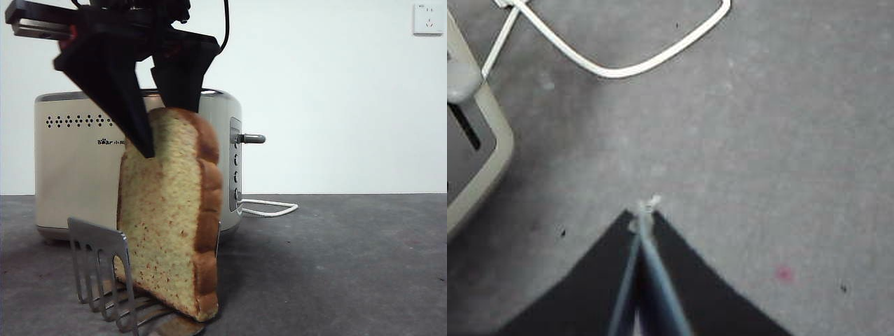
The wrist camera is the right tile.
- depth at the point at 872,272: 15.6 in.
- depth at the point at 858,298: 15.3 in.
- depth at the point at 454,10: 25.5 in.
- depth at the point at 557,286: 3.7 in.
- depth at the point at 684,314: 3.5 in.
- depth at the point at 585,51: 22.4 in.
